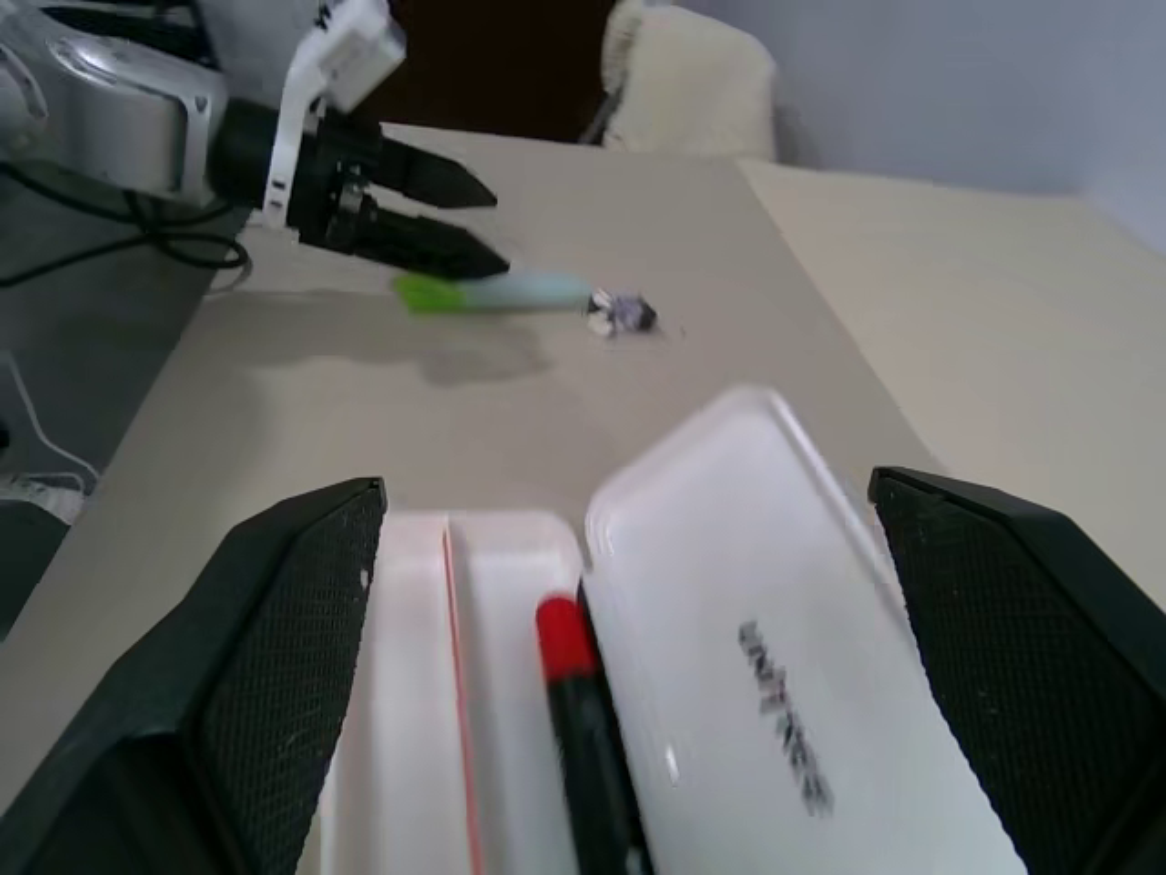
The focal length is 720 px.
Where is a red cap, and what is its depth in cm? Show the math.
Pixel: (565, 646)
Edges: (540, 641), (585, 633)
Size in the image = √((585 − 540)² + (641 − 633)²) = 46 px
Actual size ≈ 1.5 cm
Depth = focal length × actual size / size in the image = 720 × 1.5 / 46 = 23.5 cm
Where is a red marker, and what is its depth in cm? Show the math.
Pixel: (605, 830)
Edges: (560, 744), (613, 731)
Size in the image = √((613 − 560)² + (744 − 731)²) = 55 px
Actual size ≈ 1.6 cm
Depth = focal length × actual size / size in the image = 720 × 1.6 / 55 = 20.9 cm
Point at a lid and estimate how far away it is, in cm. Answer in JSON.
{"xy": [787, 737], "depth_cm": 19.5}
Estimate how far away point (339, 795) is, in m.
0.206
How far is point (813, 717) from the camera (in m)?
0.192
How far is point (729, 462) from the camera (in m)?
0.249
